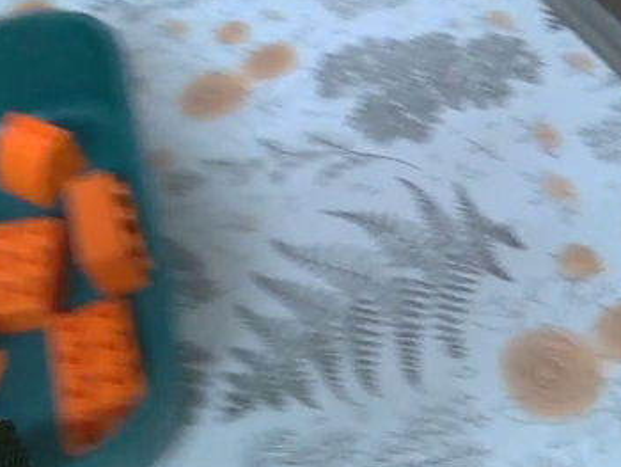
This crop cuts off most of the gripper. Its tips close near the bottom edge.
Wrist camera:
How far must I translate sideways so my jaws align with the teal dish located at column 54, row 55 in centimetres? left by 15.7 cm
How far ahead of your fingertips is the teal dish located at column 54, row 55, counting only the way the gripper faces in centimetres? ~28.6 cm
